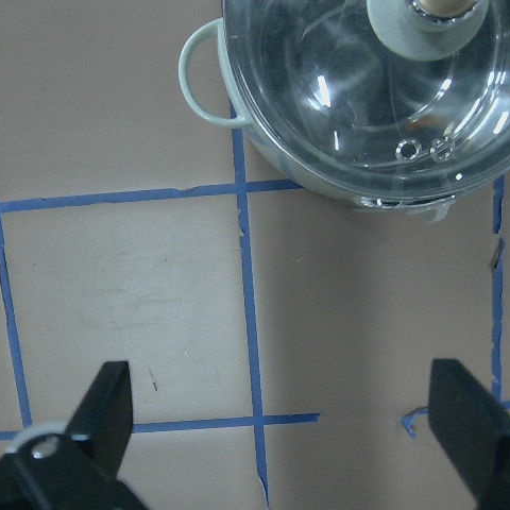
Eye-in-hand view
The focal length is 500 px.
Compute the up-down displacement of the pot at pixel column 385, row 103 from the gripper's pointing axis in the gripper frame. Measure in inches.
up: 4.2

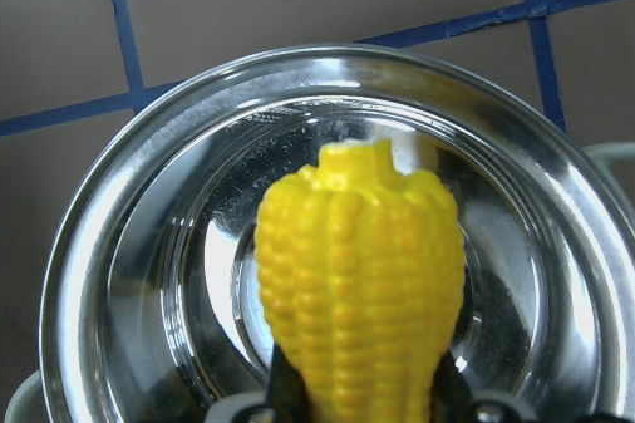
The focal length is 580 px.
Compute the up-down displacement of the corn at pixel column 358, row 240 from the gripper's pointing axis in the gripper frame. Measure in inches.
up: 1.7

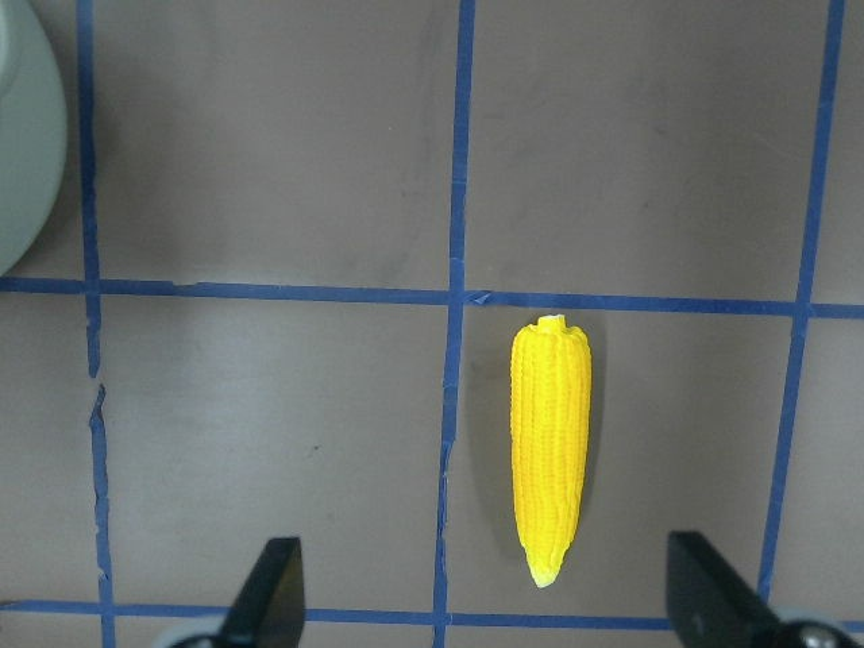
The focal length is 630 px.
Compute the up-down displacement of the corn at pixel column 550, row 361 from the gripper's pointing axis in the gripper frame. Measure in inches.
up: 0.5

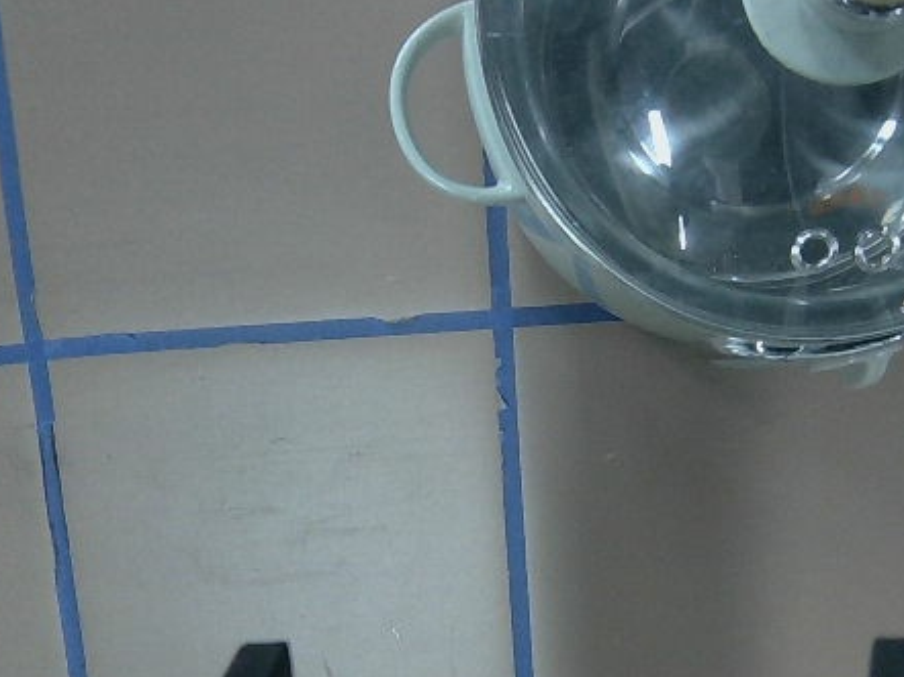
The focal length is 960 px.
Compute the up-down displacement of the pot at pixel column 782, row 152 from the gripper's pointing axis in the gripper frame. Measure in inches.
up: 4.2

